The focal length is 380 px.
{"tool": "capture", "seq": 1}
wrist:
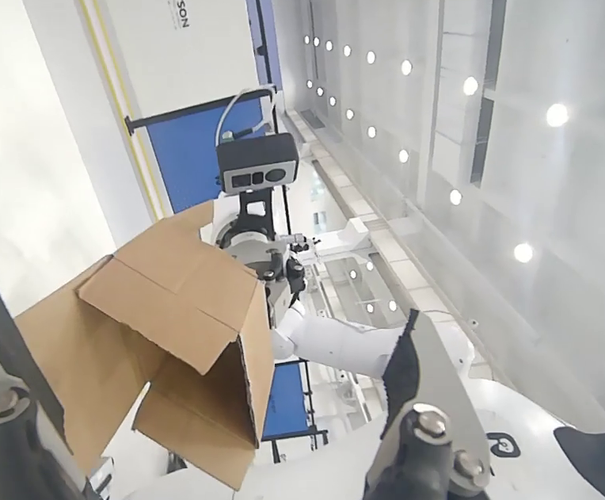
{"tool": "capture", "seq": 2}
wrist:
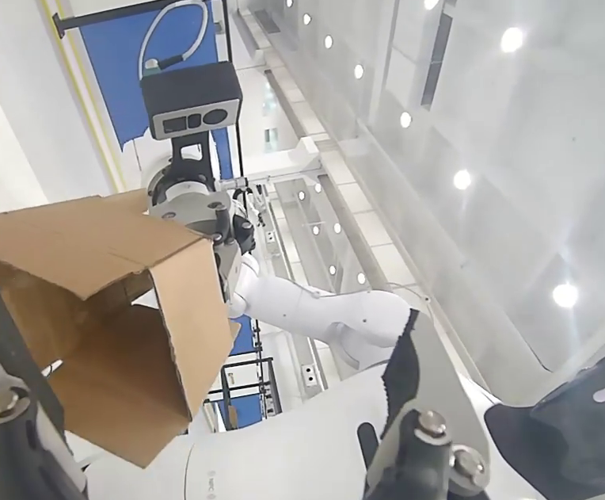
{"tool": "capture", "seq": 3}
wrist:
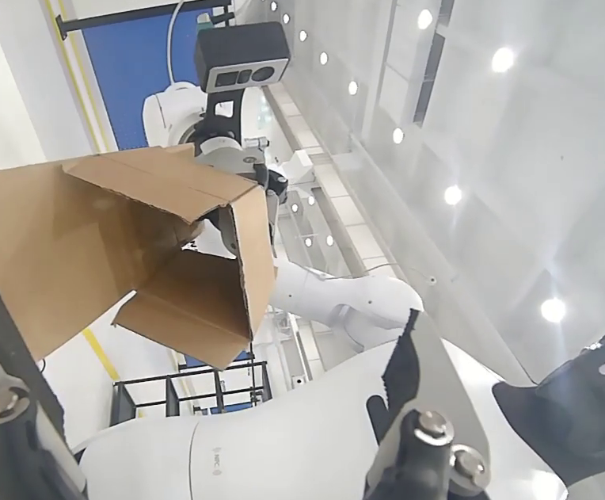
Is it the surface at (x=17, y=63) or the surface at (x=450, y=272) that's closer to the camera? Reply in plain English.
Going with the surface at (x=17, y=63).
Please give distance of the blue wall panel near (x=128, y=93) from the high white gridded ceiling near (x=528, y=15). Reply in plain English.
Around 13.4 feet.
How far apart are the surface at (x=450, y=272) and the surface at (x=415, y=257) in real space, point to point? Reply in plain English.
Roughly 2.0 feet.
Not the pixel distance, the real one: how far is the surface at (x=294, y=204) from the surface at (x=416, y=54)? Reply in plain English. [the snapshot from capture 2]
Straight line: 9.2 feet.
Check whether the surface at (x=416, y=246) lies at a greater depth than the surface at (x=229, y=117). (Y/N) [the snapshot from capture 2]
Y
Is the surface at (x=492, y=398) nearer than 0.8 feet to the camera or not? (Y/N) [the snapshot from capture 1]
N
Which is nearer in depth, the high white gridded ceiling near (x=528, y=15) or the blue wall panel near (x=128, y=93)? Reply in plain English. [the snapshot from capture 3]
That's the blue wall panel.
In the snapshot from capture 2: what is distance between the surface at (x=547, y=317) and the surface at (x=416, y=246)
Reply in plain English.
I get 6.4 feet.
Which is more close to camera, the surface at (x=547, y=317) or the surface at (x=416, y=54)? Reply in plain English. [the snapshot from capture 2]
The surface at (x=547, y=317), I think.
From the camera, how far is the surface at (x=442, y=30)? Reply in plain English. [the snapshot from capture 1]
Its depth is about 18.5 feet.
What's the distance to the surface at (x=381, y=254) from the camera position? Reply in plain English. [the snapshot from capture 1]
Somewhere near 22.8 feet.
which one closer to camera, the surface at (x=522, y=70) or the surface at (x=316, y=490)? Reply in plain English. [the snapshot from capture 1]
The surface at (x=316, y=490), it seems.
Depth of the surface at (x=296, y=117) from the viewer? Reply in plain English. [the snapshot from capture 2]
Around 24.0 feet.
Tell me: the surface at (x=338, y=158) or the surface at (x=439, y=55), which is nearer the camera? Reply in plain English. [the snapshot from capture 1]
It looks like the surface at (x=439, y=55) is nearer.
